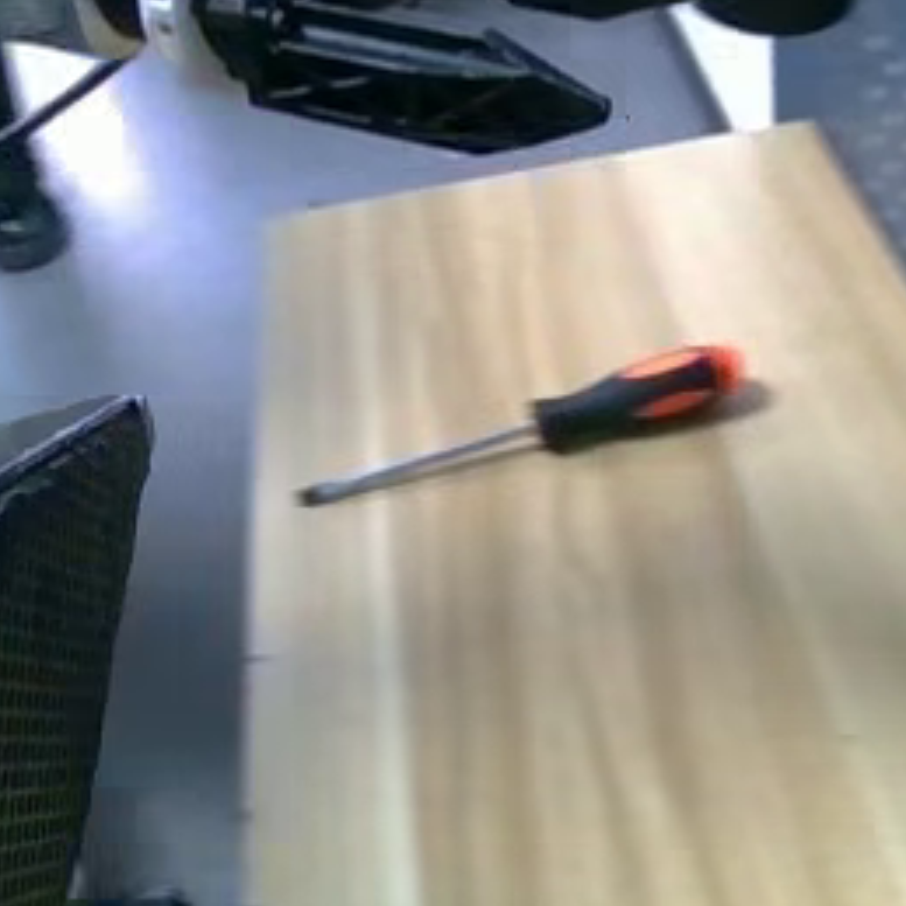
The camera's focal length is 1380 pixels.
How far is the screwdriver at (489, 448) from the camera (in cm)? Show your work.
Real span ≈ 17.6 cm
Endpoints: (317, 506), (742, 364)
Apparent span = √((742 − 317)² + (506 − 364)²) = 448 px
Distance from the camera = focal length × real span ÷ apparent span = 1380 × 17.6 ÷ 448 = 54.2 cm
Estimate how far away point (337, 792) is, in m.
0.43
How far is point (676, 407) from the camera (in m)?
0.54
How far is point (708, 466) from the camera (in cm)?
52.2
